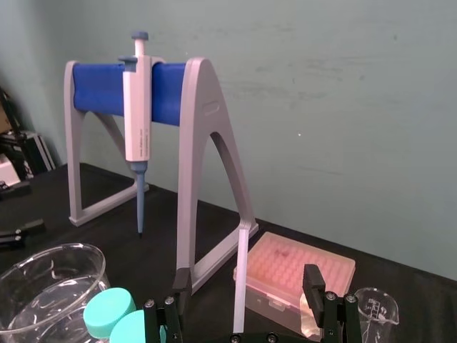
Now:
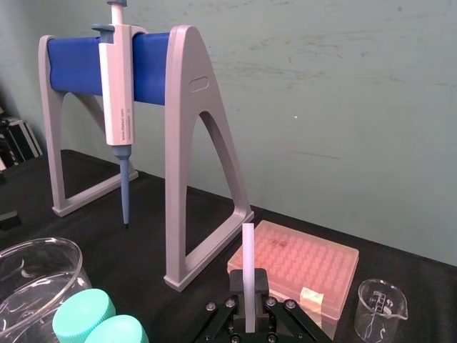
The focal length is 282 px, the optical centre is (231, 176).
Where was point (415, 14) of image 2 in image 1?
[409, 42]
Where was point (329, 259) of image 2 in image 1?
[327, 268]
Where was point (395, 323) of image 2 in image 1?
[388, 328]
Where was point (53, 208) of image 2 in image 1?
[70, 218]
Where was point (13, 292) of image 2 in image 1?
[42, 291]
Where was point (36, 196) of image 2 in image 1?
[53, 207]
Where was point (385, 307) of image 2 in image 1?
[379, 314]
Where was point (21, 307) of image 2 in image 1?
[50, 304]
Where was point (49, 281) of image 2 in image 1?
[75, 282]
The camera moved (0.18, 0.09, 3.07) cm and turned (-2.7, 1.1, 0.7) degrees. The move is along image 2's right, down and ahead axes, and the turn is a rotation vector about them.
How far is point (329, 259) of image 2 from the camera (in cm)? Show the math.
Same point in image 1: (327, 268)
Lens distortion: small
Without the rotation = (327, 268) rotated by (2.7, -1.1, -0.7) degrees = (321, 252)
Disparity in x = 321 - 329 = -8 px, too small to triangulate
Depth by eye: about 29.2 cm
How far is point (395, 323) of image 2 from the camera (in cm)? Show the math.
Same point in image 1: (388, 328)
Lens distortion: small
Without the rotation = (388, 328) rotated by (2.7, -1.1, -0.7) degrees = (379, 308)
Disparity in x = 379 - 395 = -16 px
Pixels from centre = 379 - 231 = 148 px
Depth = (focal length * move right - pixels from centre * move ahead) / disparity = (282 * 0.18 - 148 * 3.07) / (-16) = (50.76 - 454.36) / (-16) = -403.6 / (-16) = 25.2 cm
